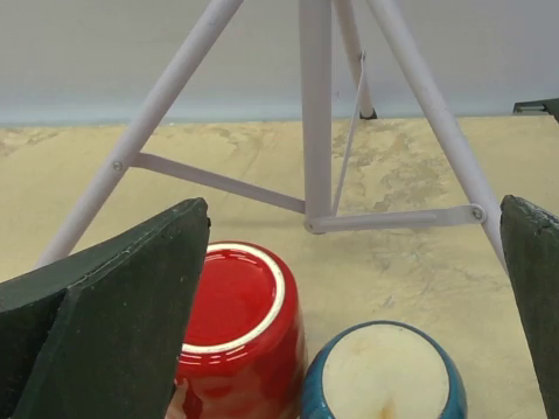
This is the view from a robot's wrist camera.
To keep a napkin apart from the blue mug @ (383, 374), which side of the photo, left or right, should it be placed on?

left

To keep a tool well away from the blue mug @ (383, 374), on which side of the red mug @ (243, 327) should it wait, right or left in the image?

left

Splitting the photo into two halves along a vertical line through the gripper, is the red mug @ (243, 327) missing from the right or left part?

right

